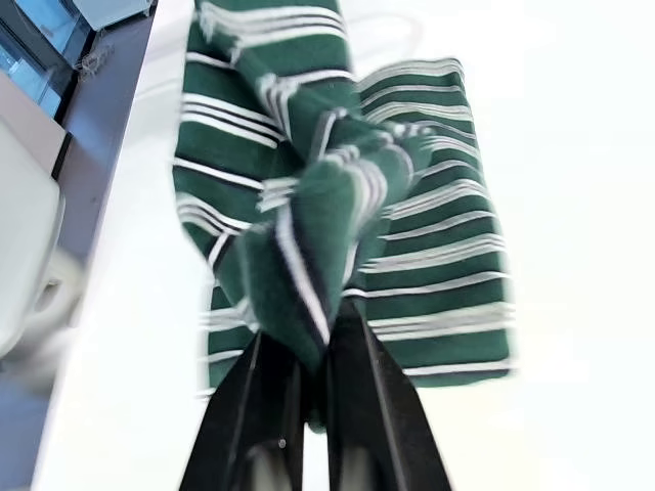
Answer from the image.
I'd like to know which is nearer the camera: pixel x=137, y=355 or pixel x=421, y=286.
pixel x=421, y=286

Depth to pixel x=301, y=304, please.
6.5 centimeters

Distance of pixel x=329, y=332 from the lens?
6.7 centimeters

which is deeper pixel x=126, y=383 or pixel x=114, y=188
pixel x=114, y=188

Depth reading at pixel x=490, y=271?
16.4 centimeters

